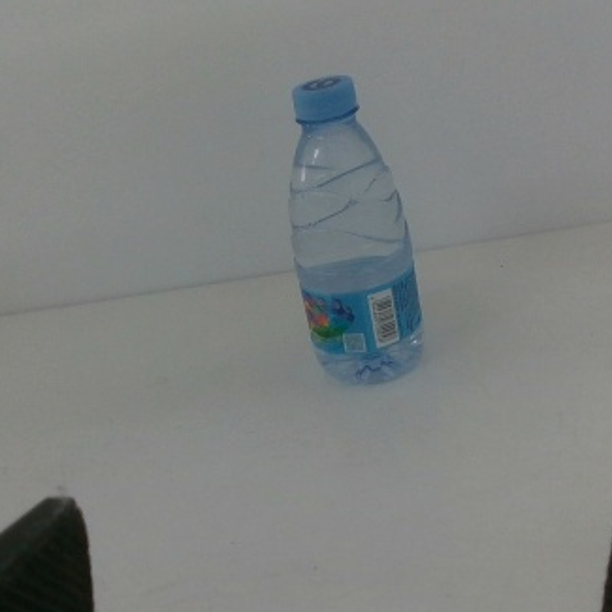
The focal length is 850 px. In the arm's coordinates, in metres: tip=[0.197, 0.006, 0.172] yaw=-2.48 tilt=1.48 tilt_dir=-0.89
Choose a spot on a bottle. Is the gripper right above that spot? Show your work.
Bottle: at (351, 240)
Spot straight below the gripper: below the image
Gap right in the image ≈ 0.007 m
Gap up in the image ≈ 0.337 m
Image right, in the arm's axes = (cos(yaw), sin(yaw)) = (cos(-2.48), sin(-2.48)) = (-0.789, -0.614)
Image up, in the arm's axes = (-sin(yaw), cos(yaw)) = (0.614, -0.789)
Move = gap right × image right + gap up × image up = 0.007 × (-0.789, -0.614) + 0.337 × (0.614, -0.789) = (0.201, -0.270) m
New position = tip + move = (0.197, 0.006) + (0.201, -0.270) = (0.398, -0.264) m
Length of the move = √(0.201² + (-0.270)²) = 0.337 m
Lined up (within 0.02 m)? 0.337 ≥ 0.02, so no
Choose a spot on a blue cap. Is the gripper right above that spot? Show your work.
Blue cap: at (326, 98)
Spot straight below the gripper: below the image
Gap right in the image ≈ 0.008 m
Gap up in the image ≈ 0.345 m
Image right, in the arm's axes = (cos(yaw), sin(yaw)) = (cos(-2.48), sin(-2.48)) = (-0.789, -0.614)
Image up, in the arm's axes = (-sin(yaw), cos(yaw)) = (0.614, -0.789)
Move = gap right × image right + gap up × image up = 0.008 × (-0.789, -0.614) + 0.345 × (0.614, -0.789) = (0.206, -0.277) m
New position = tip + move = (0.197, 0.006) + (0.206, -0.277) = (0.403, -0.271) m
Length of the move = √(0.206² + (-0.277)²) = 0.345 m
Lined up (within 0.02 m)? 0.345 ≥ 0.02, so no
